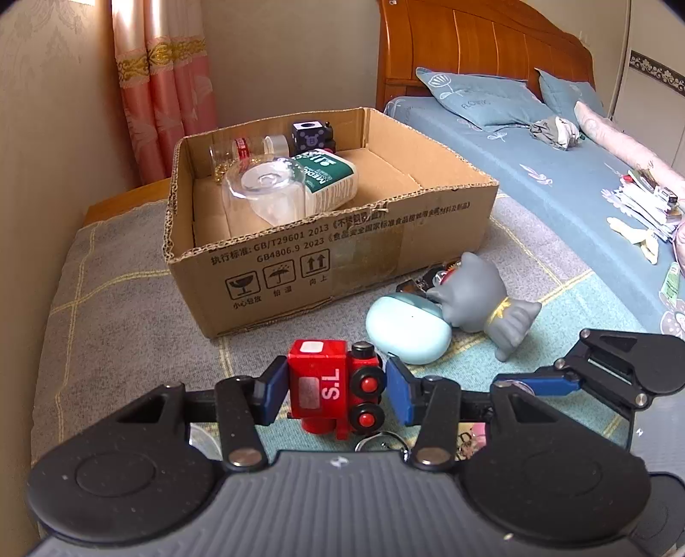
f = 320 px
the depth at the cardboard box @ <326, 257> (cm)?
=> 20.3 cm
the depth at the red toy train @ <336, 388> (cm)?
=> 13.4 cm
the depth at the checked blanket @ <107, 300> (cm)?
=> 22.7 cm
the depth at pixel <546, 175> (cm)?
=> 69.2 cm
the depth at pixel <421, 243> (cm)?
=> 23.2 cm
